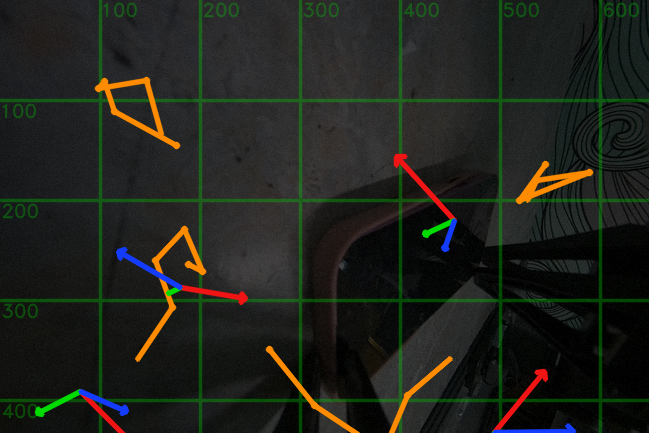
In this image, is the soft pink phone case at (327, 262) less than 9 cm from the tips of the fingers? Yes
